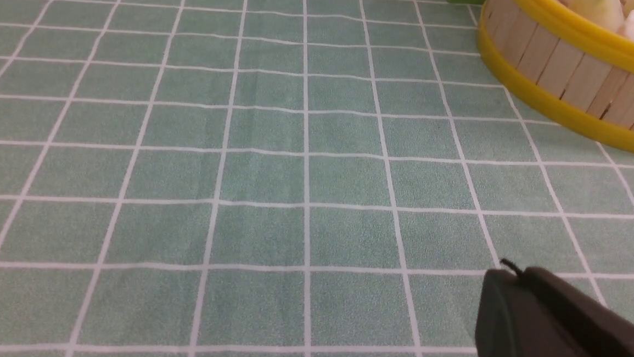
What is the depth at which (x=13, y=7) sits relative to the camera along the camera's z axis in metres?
0.379

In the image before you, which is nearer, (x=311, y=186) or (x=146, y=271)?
(x=146, y=271)

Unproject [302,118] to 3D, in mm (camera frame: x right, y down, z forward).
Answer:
(-10, -39, 320)

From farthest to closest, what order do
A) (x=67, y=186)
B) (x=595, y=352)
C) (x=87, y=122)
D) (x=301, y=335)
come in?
(x=87, y=122) > (x=67, y=186) > (x=301, y=335) > (x=595, y=352)

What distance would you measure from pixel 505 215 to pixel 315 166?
0.111 metres

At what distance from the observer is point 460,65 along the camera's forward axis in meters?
0.379

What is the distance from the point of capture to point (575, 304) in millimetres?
97

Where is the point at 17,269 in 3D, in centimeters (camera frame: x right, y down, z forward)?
(-13.6, 4.2, 22.8)

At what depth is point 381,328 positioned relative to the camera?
8.82 inches

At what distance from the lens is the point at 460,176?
0.970 feet

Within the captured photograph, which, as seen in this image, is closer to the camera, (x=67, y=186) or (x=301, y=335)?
(x=301, y=335)

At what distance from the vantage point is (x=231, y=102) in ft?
1.061

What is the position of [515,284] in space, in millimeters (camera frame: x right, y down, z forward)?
(42, 23, 105)

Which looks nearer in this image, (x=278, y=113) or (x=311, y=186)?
(x=311, y=186)

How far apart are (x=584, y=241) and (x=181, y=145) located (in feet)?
0.762

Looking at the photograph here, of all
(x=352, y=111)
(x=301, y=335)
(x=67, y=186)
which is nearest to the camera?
(x=301, y=335)

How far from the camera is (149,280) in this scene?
230 mm

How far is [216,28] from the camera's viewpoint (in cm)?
38.1

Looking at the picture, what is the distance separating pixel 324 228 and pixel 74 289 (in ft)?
0.394

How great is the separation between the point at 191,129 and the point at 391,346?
17.3cm

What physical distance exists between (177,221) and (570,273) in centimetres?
20.3

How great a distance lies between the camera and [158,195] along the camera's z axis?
26.5 cm

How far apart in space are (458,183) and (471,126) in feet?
0.184
